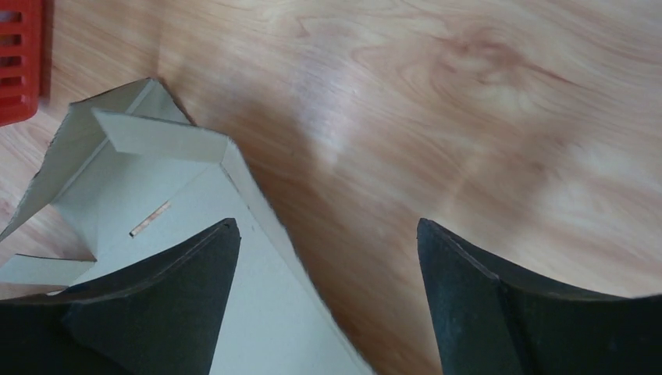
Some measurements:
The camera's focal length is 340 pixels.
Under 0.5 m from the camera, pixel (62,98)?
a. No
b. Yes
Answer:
b.
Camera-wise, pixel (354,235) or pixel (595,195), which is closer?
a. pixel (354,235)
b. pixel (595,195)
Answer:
b.
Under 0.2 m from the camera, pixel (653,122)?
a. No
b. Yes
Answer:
b.
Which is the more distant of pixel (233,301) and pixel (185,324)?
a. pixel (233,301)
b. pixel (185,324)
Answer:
a.
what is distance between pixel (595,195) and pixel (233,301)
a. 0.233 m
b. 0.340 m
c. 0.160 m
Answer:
a.
